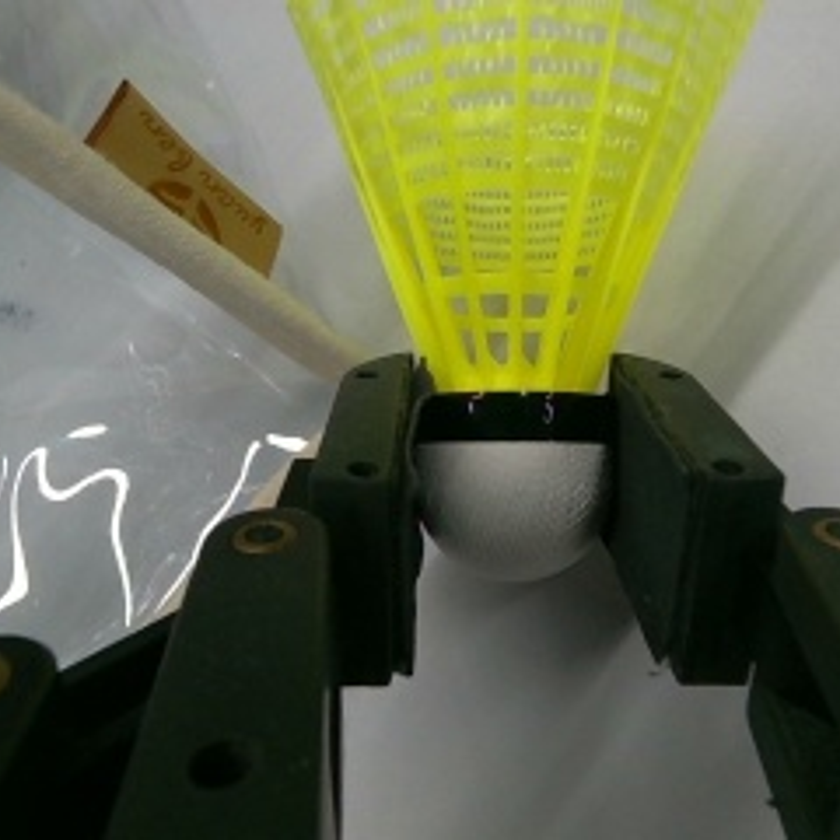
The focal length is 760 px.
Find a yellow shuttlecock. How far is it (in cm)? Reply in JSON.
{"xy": [519, 110], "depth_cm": 7.7}
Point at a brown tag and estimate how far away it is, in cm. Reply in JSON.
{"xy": [134, 138], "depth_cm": 10.0}
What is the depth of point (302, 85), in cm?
16.1
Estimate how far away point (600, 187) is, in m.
0.082
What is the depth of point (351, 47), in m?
0.080
